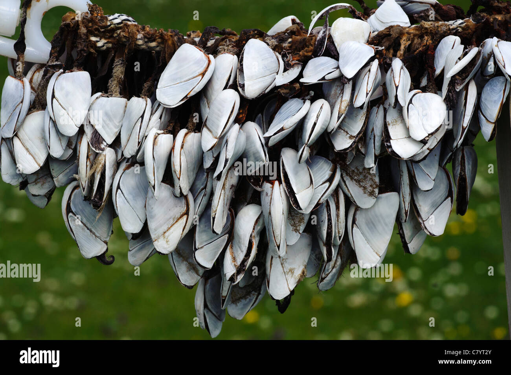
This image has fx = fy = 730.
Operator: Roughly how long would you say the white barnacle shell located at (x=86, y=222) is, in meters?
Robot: ~0.036 m
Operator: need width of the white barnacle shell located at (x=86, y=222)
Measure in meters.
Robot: ~0.023 m
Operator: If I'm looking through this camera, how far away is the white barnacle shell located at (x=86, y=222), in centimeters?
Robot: ~34.5 cm
